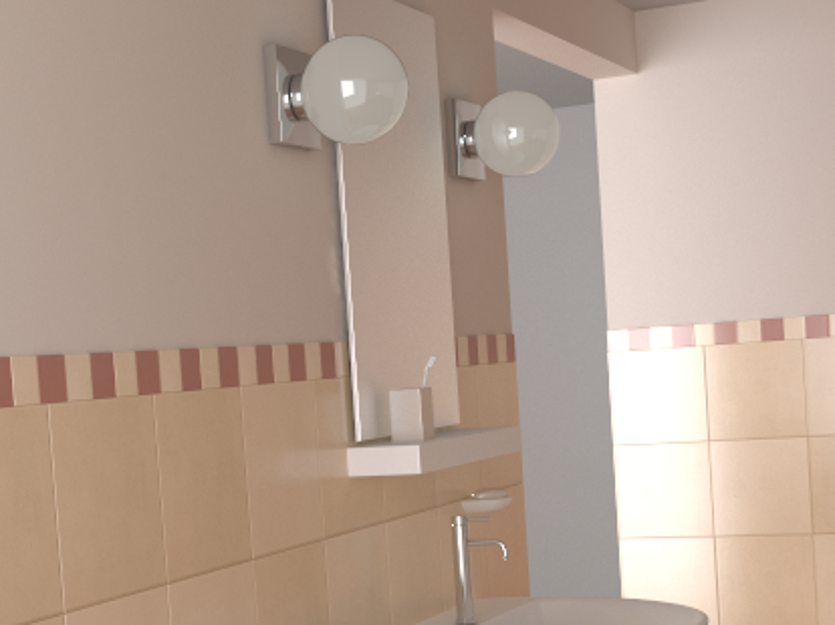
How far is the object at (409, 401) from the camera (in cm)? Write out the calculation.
Endpoints: (431, 355), (431, 437)
Actual span ≈ 14.5 cm
Span in the image = 437 − 355 = 82 px
Focal length ≈ 1790 px
Depth = focal length × actual span ÷ span in the image = 1790 × 14.5 ÷ 82 = 316.5 cm
